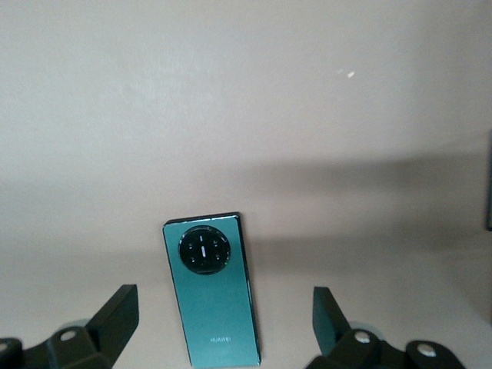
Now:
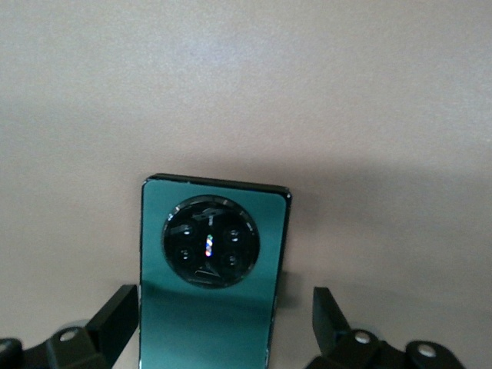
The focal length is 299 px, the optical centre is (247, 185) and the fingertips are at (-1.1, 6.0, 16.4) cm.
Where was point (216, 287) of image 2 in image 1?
[212, 273]
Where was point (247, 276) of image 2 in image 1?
[228, 263]
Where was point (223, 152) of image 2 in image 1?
[199, 199]
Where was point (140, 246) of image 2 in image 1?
[168, 261]
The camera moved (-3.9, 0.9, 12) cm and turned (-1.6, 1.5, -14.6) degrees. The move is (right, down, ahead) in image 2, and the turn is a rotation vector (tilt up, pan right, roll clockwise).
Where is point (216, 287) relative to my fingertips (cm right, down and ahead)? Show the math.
Match in image 1: (212, 273)
Lens distortion: small
Without the rotation = (212, 273) rotated by (1.6, -1.5, 14.6) degrees = (184, 252)
Shift in y = 252 − 287 = -35 px
Pixels from centre = 252 − 185 = 67 px
Depth = (focal length × move down − pixels from centre × move ahead) / shift = (299 × 0.9 − 67 × 12) / (-35) = (269.1 − 804) / (-35) = -534.9 / (-35) = 15.3 cm
Right of the camera = (x − centre x) × depth / focal length = (216 − 247) × 15.3 / 299 = -1.6 cm
Down from the camera = (y − centre y) × depth / focal length = (287 − 185) × 15.3 / 299 = 5.2 cm
From the fingertips = (right, down, depth) − fingertips = (-1.6, 5.2, 15.3) − (-1.1, 6.0, 16.4) = (-0.5, -0.8, -1.1) cm
Between the fingers? yes
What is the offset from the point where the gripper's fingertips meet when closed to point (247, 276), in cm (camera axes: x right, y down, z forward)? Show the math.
Match in image 1: (228, 263)
Lens distortion: small
Without the rotation = (228, 263) rotated by (1.6, -1.5, 14.6) degrees = (202, 246)
Shift in x = 202 − 247 = -45 px
Pixels from centre = 202 − 247 = -45 px
Depth = (focal length × move right − pixels from centre × move ahead) / shift = (299 × (-3.9) − (-45) × 12) / (-45) = (-1166.1 − (-540)) / (-45) = -626.1 / (-45) = 13.9 cm
Right of the camera = (x − centre x) × depth / focal length = (247 − 247) × 13.9 / 299 = 0.0 cm
Down from the camera = (y − centre y) × depth / focal length = (276 − 185) × 13.9 / 299 = 4.2 cm
From the fingertips = (right, down, depth) − fingertips = (0.0, 4.2, 13.9) − (-1.1, 6.0, 16.4) = (1.1, -1.8, -2.5) cm
Between the fingers? no
